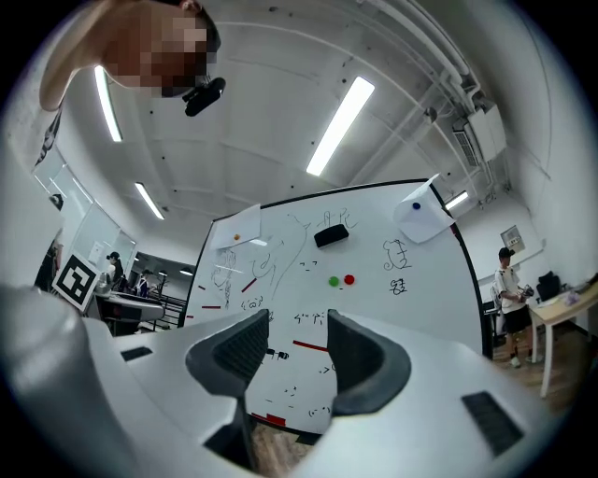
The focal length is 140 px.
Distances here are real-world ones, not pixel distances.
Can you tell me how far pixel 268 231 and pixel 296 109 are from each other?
215.3cm

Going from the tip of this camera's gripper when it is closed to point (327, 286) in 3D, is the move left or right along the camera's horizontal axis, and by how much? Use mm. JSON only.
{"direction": "right", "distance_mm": 96}

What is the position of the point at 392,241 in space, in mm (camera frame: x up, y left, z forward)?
(-2, -310, 414)

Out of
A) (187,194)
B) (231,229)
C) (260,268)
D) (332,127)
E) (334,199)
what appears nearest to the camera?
(260,268)

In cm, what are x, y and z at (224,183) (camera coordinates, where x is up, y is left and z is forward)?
(130.6, 168.2, 286.5)

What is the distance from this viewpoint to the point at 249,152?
2.290 meters

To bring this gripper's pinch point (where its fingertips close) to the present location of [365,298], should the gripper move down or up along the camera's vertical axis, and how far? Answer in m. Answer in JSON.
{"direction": "down", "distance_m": 0.112}

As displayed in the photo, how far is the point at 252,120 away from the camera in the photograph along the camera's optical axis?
179.0cm

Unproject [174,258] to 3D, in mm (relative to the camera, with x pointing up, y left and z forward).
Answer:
(-572, 4071, 3717)

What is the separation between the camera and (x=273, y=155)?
2.352 metres

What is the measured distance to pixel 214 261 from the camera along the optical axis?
2.101ft

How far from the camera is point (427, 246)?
36.3 centimetres

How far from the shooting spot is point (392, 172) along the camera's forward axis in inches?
81.51

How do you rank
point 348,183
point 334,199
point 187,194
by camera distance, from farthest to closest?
point 187,194, point 348,183, point 334,199

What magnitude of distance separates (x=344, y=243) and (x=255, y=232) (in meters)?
0.394

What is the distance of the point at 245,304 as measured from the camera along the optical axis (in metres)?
0.475

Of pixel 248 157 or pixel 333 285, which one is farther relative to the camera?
pixel 248 157

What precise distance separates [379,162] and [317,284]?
8.347 ft

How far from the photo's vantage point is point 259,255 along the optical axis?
1.852ft

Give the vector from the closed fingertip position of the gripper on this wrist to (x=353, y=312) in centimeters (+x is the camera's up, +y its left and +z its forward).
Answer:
(-14.9, -16.2, 25.1)

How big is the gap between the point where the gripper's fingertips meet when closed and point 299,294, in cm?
34.9

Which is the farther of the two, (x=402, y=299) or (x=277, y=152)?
(x=277, y=152)

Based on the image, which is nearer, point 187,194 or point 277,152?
point 277,152

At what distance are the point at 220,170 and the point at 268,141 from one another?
4.054ft

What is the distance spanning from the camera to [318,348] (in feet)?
1.104

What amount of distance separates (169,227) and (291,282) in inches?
198.66

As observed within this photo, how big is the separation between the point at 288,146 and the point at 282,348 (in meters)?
2.698
